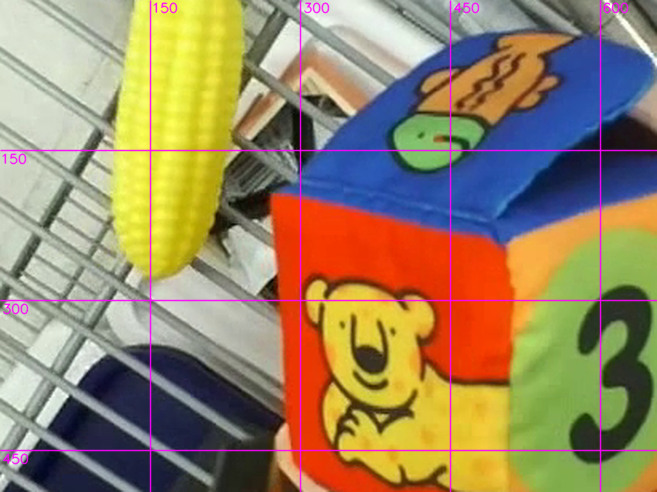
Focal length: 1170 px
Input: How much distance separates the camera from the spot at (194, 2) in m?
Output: 0.326 meters.
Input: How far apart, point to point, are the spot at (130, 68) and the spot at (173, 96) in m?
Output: 0.016 meters.
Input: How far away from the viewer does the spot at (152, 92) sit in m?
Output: 0.330 meters.
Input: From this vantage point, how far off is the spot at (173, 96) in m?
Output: 0.329 meters.
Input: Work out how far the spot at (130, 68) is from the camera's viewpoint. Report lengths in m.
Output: 0.335 meters.
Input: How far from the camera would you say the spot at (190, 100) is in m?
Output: 0.330 meters.
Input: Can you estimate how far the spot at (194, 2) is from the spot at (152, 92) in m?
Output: 0.027 meters.
